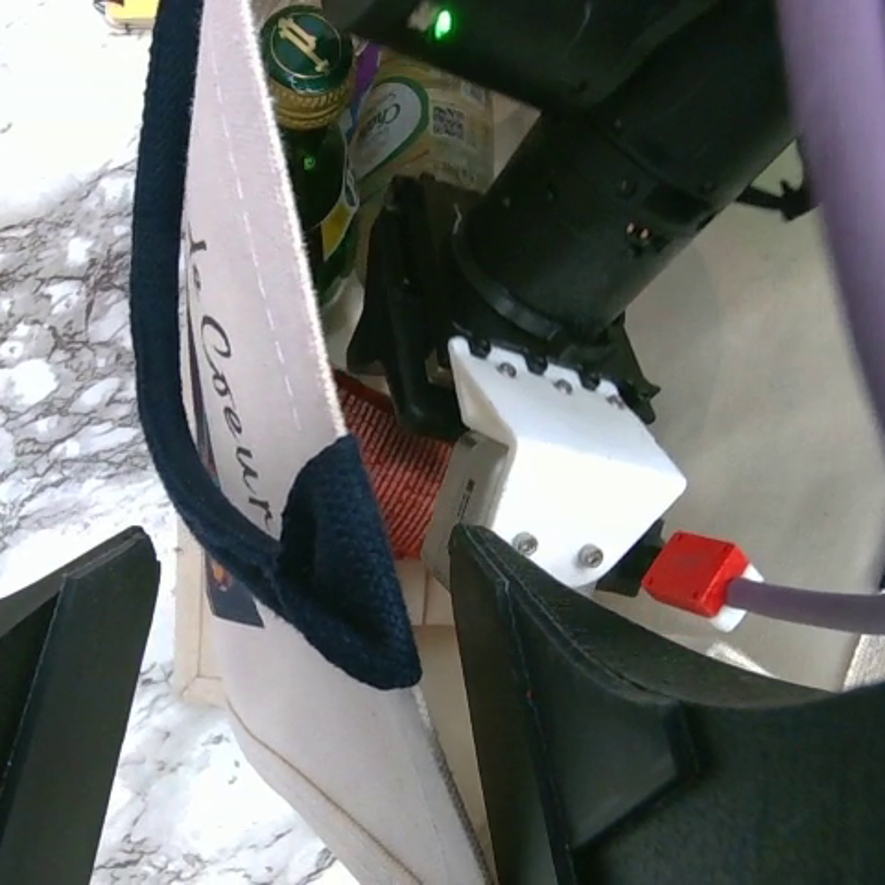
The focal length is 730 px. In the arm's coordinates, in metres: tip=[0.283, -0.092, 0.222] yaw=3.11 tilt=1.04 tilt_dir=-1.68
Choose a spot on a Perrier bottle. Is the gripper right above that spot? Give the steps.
Perrier bottle: at (306, 54)
Where the gripper would land: (260, 557)
Gap right in the picture ≈ 0.003 m
Gap up in the picture ≈ 0.129 m
Picture right, in the arm's axes = (cos(yaw), sin(yaw)) = (cos(3.11), sin(3.11)) = (-1.000, 0.032)
Picture up, in the arm's axes = (-sin(yaw), cos(yaw)) = (-0.032, -1.000)
Move = gap right × picture right + gap up × picture up = 0.003 × (-1.000, 0.032) + 0.129 × (-0.032, -1.000) = (-0.007, -0.129) m
Target = tip + move = (0.283, -0.092) + (-0.007, -0.129) = (0.276, -0.221) m
Length of the move = √((-0.007)² + (-0.129)²) = 0.129 m
Lined up (within 0.02 m)? 0.129 ≥ 0.02, so no
